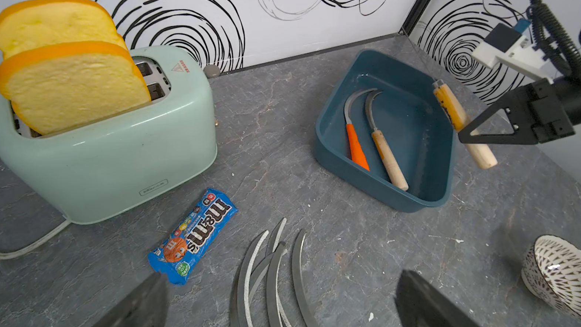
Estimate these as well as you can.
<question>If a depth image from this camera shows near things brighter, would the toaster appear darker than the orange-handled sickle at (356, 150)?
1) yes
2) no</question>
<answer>2</answer>
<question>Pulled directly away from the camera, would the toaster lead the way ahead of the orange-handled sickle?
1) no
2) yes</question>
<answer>1</answer>
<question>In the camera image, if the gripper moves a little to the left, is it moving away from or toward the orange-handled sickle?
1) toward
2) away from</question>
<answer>2</answer>
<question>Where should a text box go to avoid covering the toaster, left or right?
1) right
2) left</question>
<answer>1</answer>
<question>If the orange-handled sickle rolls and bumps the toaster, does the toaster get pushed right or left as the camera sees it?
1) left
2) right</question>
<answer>1</answer>
